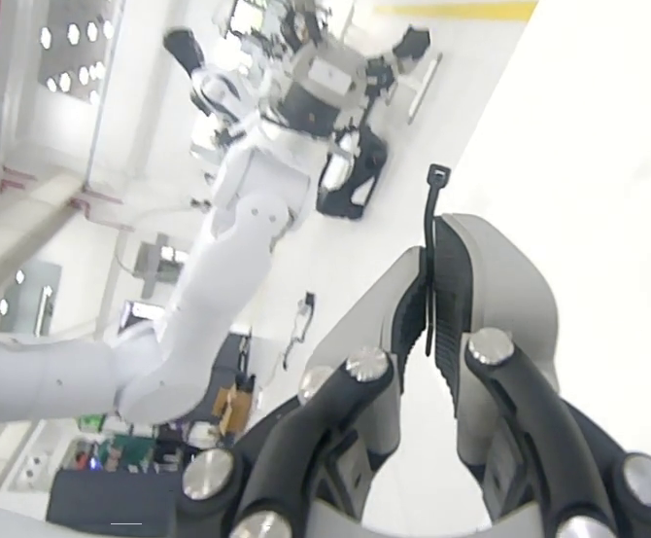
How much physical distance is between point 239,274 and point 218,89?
8.575 ft

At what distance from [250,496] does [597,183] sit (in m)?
0.409

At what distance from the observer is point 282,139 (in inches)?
18.74

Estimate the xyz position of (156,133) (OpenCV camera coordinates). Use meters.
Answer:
(-2.511, -2.158, 7.499)

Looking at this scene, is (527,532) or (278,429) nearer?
(527,532)

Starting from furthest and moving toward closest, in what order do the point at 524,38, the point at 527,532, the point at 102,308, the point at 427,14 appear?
1. the point at 102,308
2. the point at 427,14
3. the point at 524,38
4. the point at 527,532

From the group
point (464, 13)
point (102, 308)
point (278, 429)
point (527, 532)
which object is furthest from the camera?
point (102, 308)

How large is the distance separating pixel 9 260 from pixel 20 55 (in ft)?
9.092

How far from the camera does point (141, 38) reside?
694.6 centimetres

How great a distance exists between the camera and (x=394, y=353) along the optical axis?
9.6 centimetres

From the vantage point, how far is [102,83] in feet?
23.608

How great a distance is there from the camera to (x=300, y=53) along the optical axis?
1.319ft

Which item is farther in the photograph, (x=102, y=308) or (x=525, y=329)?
(x=102, y=308)

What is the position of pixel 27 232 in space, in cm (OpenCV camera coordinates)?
(-383.7, -54.4, 696.6)

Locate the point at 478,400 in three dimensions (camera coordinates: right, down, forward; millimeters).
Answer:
(31, 26, 83)

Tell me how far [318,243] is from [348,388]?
405.9cm

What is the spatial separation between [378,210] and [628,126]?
8.493 ft

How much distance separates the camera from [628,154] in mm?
330

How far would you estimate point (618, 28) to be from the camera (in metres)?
0.378

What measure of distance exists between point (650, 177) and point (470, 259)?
0.316 m

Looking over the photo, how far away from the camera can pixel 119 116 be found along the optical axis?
7399 mm

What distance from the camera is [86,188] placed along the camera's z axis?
766.8cm

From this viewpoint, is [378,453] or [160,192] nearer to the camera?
[378,453]
